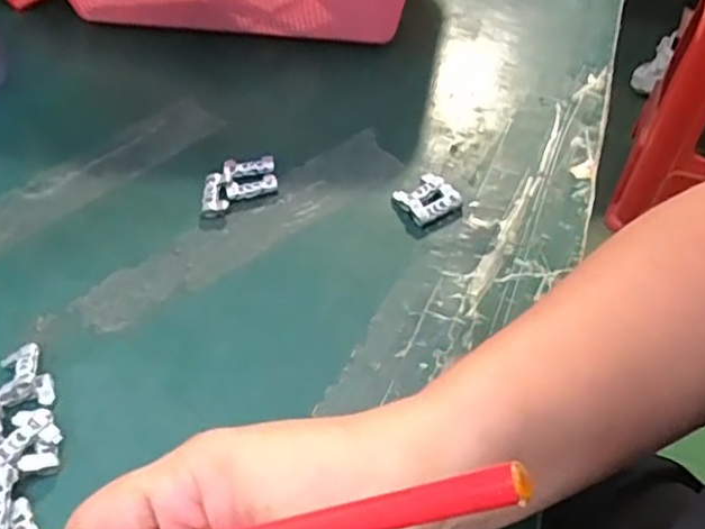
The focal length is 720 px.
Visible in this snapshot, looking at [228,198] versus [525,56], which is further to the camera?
[525,56]

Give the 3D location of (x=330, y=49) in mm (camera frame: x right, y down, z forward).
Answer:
(-16, -155, 517)

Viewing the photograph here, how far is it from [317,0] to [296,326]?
0.238 meters

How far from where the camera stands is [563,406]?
234 millimetres

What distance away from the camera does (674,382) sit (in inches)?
10.46

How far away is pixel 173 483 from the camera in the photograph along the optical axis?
0.207m

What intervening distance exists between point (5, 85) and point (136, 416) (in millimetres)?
293

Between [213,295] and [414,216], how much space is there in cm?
12.0

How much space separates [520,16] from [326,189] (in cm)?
25.1

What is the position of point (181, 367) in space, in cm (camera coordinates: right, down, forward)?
(-8.3, 5.0, 35.0)

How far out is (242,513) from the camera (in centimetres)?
20.1

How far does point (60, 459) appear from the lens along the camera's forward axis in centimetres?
31.9

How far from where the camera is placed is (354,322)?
363 millimetres

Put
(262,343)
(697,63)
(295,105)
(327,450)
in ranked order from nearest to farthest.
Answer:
1. (327,450)
2. (262,343)
3. (295,105)
4. (697,63)

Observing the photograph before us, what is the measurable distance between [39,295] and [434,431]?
25.0cm

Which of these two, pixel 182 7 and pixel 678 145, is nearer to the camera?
pixel 182 7

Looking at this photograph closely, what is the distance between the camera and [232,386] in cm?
34.1

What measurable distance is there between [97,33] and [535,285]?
0.389m

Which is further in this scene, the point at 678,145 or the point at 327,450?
the point at 678,145

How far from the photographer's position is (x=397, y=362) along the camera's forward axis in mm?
346

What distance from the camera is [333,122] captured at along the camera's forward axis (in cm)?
47.3

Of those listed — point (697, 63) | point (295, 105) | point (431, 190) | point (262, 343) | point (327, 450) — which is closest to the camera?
point (327, 450)

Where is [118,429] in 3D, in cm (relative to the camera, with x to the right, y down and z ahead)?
(-10.6, 7.5, 32.8)
